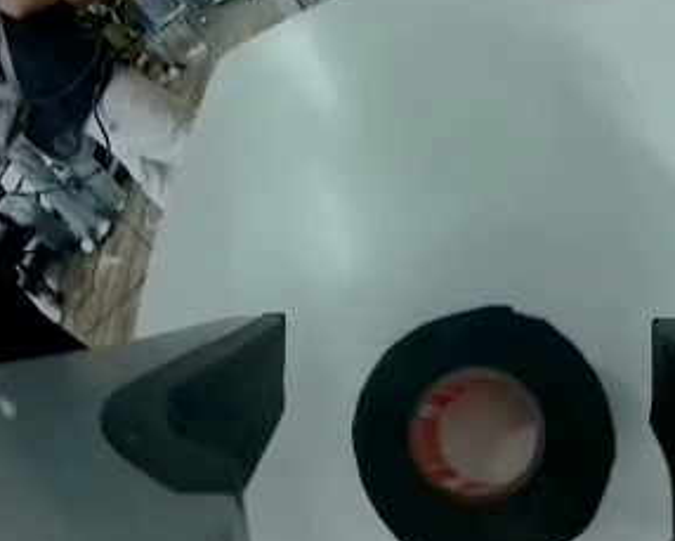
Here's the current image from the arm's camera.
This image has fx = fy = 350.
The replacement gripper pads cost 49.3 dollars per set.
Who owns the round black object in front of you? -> I can't tell who owns it from what I can see.
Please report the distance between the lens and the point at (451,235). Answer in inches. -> 6.0 inches
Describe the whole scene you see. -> A roll of black tape with a red and white core lies on a white table, between the two open jaws of my gripper. Beyond the table's edge, at the upper left, there is a wooden-looking floor with a person in light trousers and some cluttered equipment and cables.
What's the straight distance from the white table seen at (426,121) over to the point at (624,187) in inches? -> 4.6 inches
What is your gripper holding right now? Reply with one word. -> Nothing
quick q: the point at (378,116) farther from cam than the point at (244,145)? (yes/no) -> no
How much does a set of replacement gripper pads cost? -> A set of replacement gripper pads costs 49.3 dollars.
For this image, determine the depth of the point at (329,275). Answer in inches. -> 7.1 inches
